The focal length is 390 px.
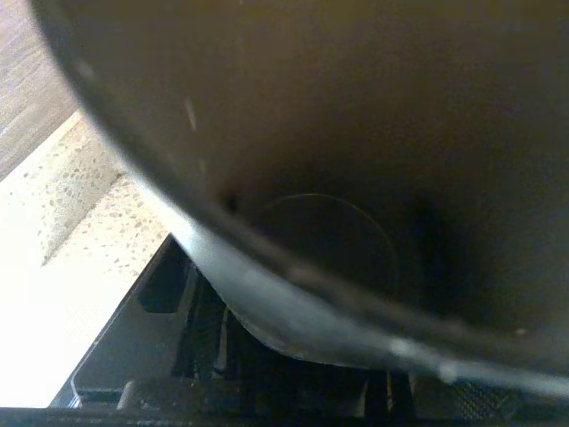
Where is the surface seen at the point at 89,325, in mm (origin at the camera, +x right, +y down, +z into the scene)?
(-98, 57, 194)

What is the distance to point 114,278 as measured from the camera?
210 mm

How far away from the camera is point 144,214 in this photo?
0.24 m

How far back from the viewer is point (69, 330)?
0.628ft

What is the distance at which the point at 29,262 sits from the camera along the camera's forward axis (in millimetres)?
209

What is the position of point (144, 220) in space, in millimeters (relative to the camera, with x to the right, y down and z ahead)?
(-85, 4, 236)

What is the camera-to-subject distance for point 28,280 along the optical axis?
206 mm

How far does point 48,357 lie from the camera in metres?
0.18

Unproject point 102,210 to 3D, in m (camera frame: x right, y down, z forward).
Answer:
(-0.112, -0.002, 0.238)

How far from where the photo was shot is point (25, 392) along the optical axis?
0.17 m

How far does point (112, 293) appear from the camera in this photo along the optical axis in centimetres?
20.5

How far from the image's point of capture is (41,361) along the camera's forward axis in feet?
0.60
